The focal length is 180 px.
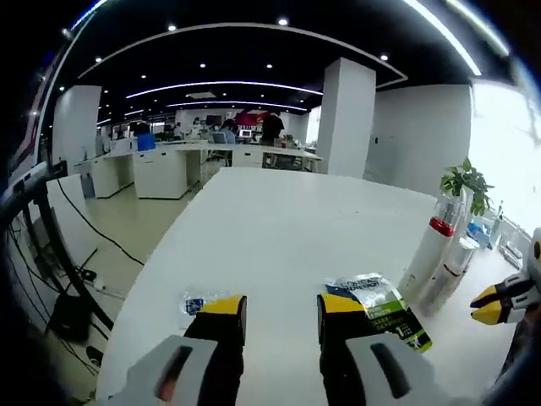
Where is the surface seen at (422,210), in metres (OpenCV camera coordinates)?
(0.674, -0.018, 0.636)

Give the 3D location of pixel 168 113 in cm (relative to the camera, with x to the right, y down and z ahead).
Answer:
(-347.9, -318.0, 422.0)

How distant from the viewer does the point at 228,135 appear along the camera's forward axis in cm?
297.1

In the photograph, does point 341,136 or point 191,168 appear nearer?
point 341,136

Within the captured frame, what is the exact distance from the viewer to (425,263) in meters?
0.173

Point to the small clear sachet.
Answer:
[201, 303]

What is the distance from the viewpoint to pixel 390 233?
1.296ft

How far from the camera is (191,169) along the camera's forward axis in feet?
8.592

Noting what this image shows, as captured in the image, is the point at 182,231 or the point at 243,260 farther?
the point at 182,231

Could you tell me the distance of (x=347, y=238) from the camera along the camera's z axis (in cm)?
35.7

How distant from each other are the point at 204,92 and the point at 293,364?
5.744 m

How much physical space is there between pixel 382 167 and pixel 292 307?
328.9cm

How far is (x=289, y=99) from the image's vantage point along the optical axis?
4.736m

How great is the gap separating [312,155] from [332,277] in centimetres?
256.1

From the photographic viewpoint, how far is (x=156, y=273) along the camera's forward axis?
0.200m

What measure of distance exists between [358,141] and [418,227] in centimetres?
237.9

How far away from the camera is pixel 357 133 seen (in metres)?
2.320

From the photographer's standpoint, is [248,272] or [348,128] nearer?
[248,272]
